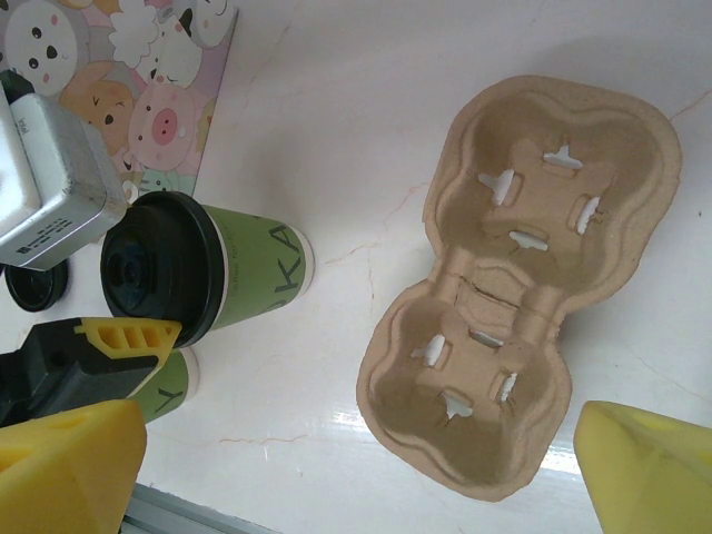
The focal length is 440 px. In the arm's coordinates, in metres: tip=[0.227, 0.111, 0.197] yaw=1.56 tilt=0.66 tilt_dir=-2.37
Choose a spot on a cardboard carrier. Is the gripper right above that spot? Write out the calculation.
Cardboard carrier: at (522, 278)
Going straight down, the gripper lands at: (494, 330)
Offset right in the image ≈ 0.013 m
Offset up in the image ≈ 0.027 m
Image right, in the arm's axes = (cos(yaw), sin(yaw)) = (cos(1.56), sin(1.56)) = (0.011, 1.000)
Image up, in the arm's axes = (-sin(yaw), cos(yaw)) = (-1.000, 0.011)
Move = offset right * image right + offset up * image up = 0.013 * (0.011, 1.000) + 0.027 * (-1.000, 0.011) = (-0.027, 0.013) m
Goal = tip + move = (0.227, 0.111) + (-0.027, 0.013) = (0.200, 0.124) m
Length of the move = sqrt((-0.027)^2 + 0.013^2) = 0.030 m
Lined up (within 0.02 m)? 0.030 >= 0.02, so no
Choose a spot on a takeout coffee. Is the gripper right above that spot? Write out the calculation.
Takeout coffee: at (227, 278)
Going straight down, the gripper lands at: (494, 330)
Offset right in the image ≈ -0.128 m
Offset up in the image ≈ 0.025 m
Image right, in the arm's axes = (cos(yaw), sin(yaw)) = (cos(1.56), sin(1.56)) = (0.011, 1.000)
Image up, in the arm's axes = (-sin(yaw), cos(yaw)) = (-1.000, 0.011)
Move = offset right * image right + offset up * image up = -0.128 * (0.011, 1.000) + 0.025 * (-1.000, 0.011) = (-0.026, -0.128) m
Goal = tip + move = (0.227, 0.111) + (-0.026, -0.128) = (0.201, -0.017) m
Length of the move = sqrt((-0.026)^2 + (-0.128)^2) = 0.131 m
Lined up (within 0.02 m)? 0.131 >= 0.02, so no
